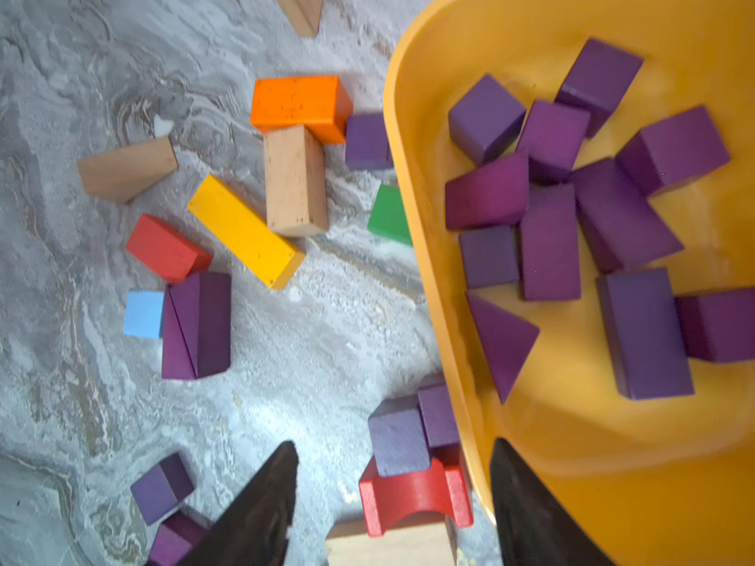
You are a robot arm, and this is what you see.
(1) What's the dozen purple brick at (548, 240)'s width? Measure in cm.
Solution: Around 3 cm across.
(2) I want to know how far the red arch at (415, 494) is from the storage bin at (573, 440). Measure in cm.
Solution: It comes to 9 cm.
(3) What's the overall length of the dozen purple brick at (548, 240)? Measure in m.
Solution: It's about 0.06 m long.
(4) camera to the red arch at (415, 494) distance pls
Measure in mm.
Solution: Estimated at 179 mm.
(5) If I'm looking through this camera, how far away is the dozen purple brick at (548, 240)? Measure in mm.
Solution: The depth is 172 mm.
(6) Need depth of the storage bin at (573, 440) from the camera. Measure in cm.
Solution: Close to 18 cm.
